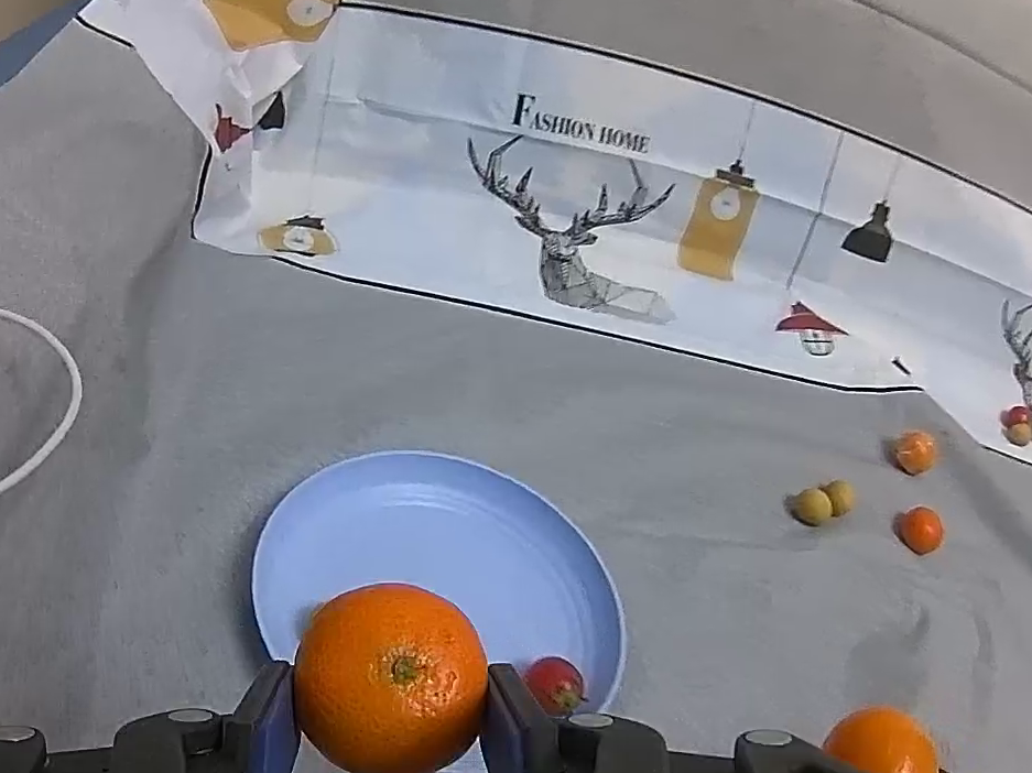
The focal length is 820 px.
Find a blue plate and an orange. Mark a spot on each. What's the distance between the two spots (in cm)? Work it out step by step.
Blue plate: pixel (445, 525), depth ≈ 46.2 cm
Orange: pixel (390, 664), depth ≈ 12.9 cm
Offset across the image ≈ 2.9 cm
Depth offset = 46.2 − 12.9 = 33.3 cm
Distance = √(offset across the image² + depth offset²) = √(2.9² + 33.3²) = 33.4 cm
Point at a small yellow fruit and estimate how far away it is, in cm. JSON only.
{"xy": [812, 505], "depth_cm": 53.4}
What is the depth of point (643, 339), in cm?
64.4
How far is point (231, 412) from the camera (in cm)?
49.4
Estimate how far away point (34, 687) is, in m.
0.314
